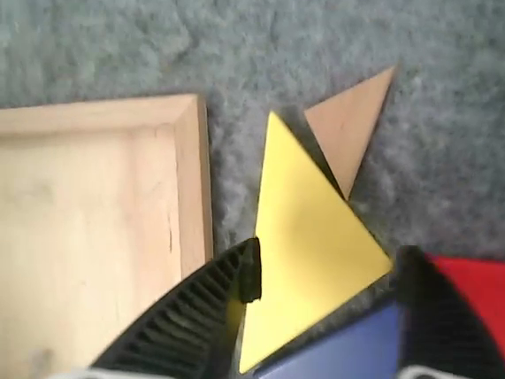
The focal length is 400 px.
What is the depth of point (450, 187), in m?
0.142
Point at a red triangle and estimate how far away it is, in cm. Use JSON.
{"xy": [495, 309], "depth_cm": 13.3}
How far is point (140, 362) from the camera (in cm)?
7.8
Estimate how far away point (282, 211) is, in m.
0.145
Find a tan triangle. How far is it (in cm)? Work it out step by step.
Location: (349, 127)
Edge pixels: (308, 109), (372, 133)
Span in pixels = √((372 − 308)² + (133 − 109)²) = 68 px
True span ≈ 2.4 cm
Distance from the camera = focal length × true span / span in pixels = 400 × 2.4 / 68 = 14.1 cm
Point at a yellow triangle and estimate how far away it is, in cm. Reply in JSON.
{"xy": [305, 233], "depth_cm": 14.3}
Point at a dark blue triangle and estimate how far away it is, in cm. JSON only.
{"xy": [346, 361], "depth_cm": 14.1}
